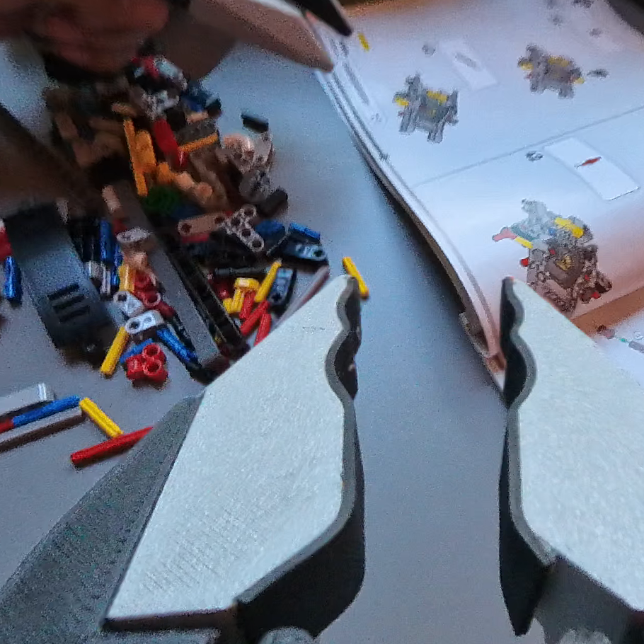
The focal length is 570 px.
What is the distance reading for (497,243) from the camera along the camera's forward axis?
23.8 centimetres

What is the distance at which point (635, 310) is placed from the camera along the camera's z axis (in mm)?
242

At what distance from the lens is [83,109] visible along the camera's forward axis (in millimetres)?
352

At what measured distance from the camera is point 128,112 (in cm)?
34.3

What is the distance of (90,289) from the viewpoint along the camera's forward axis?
27.5 centimetres

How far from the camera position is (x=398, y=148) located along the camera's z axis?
30.8 centimetres

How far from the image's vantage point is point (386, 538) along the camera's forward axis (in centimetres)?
21.2

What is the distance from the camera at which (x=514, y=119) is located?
0.312 meters

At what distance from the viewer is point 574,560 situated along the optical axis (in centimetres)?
6.3
